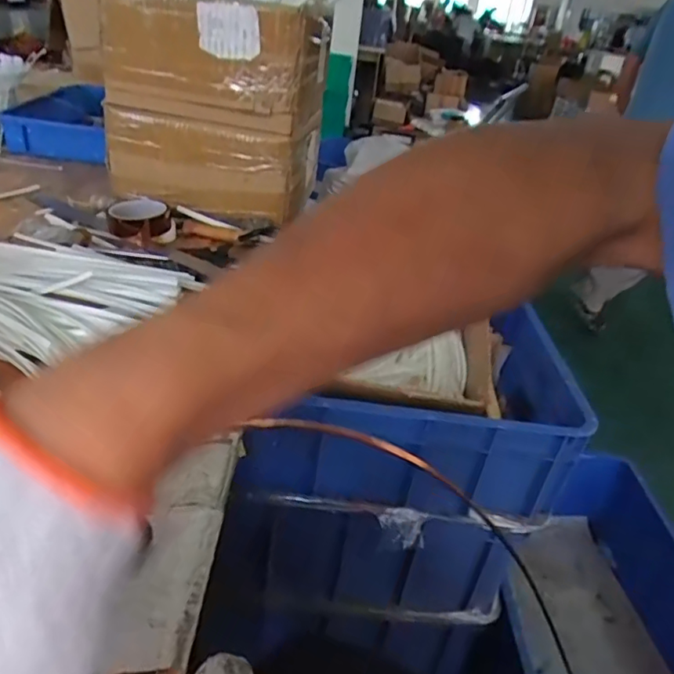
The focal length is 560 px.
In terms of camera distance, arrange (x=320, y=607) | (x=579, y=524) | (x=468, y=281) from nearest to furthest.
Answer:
(x=468, y=281)
(x=320, y=607)
(x=579, y=524)

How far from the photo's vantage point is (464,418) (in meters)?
0.743

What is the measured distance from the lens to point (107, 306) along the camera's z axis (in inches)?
26.92

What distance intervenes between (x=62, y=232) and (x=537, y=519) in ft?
2.875

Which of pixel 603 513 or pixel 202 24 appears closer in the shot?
pixel 202 24

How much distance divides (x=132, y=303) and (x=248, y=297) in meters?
0.578

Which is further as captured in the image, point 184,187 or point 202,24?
point 184,187

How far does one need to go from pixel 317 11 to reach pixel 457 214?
117.7 cm

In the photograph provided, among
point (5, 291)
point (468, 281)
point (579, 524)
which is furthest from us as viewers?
point (579, 524)

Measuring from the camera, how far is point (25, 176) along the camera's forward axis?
3.671 ft

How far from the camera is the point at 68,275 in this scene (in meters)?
0.715

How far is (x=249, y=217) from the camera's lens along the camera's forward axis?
3.287 ft

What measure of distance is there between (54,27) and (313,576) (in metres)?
1.772

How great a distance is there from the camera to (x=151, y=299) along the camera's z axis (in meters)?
0.697

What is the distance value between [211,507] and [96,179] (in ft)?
3.115

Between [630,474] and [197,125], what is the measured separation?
52.61 inches

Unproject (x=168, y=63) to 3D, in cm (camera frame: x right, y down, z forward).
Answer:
(-28.0, -45.5, 92.6)

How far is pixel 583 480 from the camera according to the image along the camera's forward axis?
1470mm

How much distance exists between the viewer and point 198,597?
0.401 m

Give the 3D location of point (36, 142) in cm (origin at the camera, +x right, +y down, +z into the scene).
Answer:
(-68.2, -44.2, 126.9)

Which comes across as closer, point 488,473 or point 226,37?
point 488,473

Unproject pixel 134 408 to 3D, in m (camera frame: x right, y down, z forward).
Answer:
(-0.049, 0.017, 0.137)

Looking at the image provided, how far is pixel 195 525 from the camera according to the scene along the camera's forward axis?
44.6 centimetres
